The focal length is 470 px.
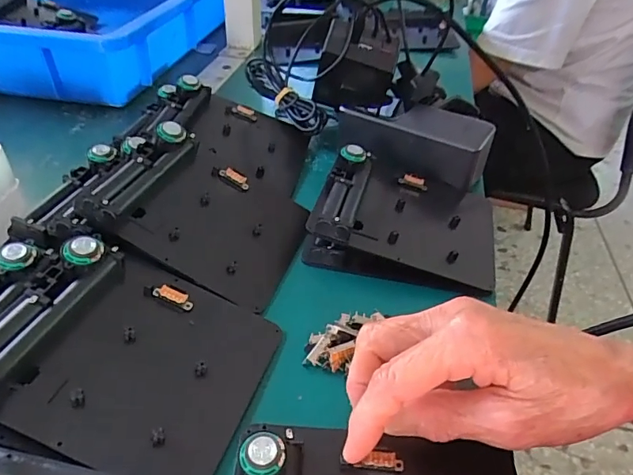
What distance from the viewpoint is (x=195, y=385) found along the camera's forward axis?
0.247 m

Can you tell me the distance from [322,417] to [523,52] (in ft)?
2.812

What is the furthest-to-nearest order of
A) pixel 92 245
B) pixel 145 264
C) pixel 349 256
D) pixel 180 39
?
pixel 180 39, pixel 349 256, pixel 145 264, pixel 92 245

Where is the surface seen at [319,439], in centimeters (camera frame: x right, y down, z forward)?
(0.1, 9.9, 23.1)

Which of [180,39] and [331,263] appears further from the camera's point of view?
[180,39]

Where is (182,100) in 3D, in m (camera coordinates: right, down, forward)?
(-0.120, -0.123, 0.422)

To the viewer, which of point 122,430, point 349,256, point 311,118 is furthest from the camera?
point 311,118

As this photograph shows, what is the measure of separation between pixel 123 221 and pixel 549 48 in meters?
0.828

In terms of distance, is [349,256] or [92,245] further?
[349,256]

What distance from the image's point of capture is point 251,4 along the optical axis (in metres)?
0.683

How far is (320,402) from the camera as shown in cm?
25.1

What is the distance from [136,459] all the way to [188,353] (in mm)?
60

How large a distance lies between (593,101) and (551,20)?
0.222 meters

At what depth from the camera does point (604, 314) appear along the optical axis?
1390 mm

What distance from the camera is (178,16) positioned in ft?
2.026

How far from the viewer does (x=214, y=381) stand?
252 mm

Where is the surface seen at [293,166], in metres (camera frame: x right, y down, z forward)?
(-0.021, -0.064, 0.428)

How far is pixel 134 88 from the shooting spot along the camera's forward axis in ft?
1.745

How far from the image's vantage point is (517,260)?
1.475 meters

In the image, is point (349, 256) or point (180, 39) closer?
point (349, 256)

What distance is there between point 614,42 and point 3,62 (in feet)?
3.212

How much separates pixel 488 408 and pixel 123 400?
171 millimetres

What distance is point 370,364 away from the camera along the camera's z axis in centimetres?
22.8
